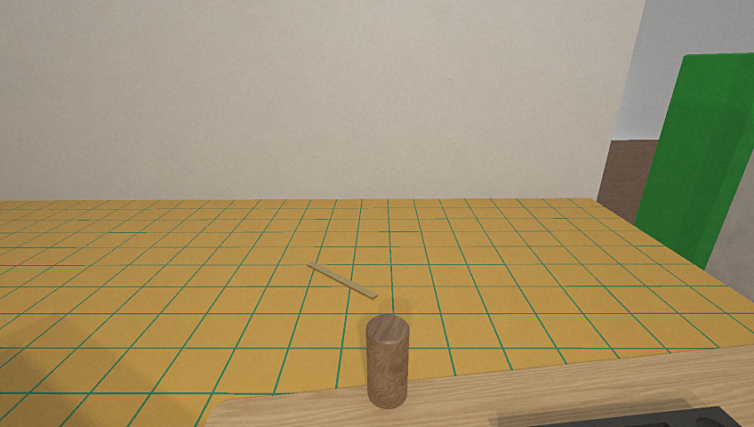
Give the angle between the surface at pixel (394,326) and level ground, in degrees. Around 0 deg.
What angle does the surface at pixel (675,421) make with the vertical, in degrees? Around 90 deg.
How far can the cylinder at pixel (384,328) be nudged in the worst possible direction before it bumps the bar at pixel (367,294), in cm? Around 10.3 cm.
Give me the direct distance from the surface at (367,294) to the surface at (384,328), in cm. Around 14.1 cm.
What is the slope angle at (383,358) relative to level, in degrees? Around 90 deg.
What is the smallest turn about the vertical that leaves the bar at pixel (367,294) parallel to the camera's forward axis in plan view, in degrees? Around 49 deg.
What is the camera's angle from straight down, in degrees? Around 67 deg.
